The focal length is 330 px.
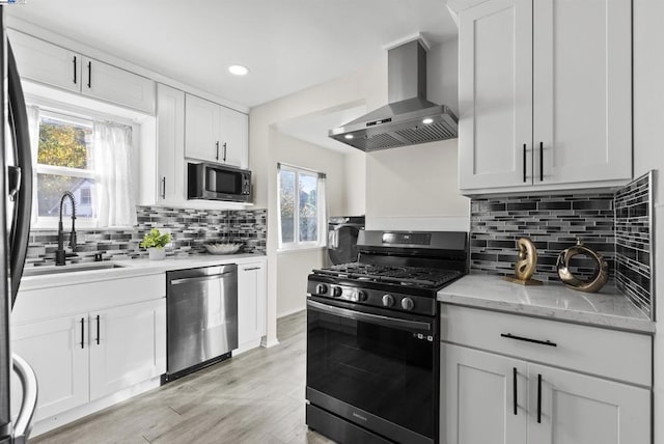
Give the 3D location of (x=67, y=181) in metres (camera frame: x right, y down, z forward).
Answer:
(-2.05, -0.32, 2.56)

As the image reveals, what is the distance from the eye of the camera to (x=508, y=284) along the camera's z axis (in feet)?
5.64

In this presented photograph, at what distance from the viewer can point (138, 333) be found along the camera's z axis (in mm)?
2330

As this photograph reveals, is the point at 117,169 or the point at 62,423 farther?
the point at 117,169

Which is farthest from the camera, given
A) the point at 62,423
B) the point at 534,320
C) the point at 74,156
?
the point at 74,156

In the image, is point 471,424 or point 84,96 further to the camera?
point 84,96

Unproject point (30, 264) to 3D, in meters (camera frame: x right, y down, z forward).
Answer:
(-2.10, 0.29, 2.30)

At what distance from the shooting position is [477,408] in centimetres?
146

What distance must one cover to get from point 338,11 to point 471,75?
87 cm

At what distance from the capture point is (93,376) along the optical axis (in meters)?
2.10

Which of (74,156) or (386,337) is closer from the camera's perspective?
(386,337)

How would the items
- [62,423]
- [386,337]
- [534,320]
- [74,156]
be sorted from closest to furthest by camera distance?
[534,320] < [386,337] < [62,423] < [74,156]

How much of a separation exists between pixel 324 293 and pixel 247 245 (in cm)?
186

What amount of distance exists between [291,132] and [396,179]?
2.36 meters

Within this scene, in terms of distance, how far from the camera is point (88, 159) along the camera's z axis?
2.69 meters

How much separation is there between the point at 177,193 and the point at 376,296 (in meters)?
2.12

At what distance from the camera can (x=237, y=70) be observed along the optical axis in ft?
8.80

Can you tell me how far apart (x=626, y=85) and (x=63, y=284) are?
120 inches

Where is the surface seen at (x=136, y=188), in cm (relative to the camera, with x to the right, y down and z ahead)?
(-171, -30, 289)

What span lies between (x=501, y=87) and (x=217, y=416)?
253 cm

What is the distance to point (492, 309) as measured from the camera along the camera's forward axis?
1430 millimetres

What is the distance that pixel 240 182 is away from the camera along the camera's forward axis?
3.20m

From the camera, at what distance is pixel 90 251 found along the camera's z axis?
2.63 meters
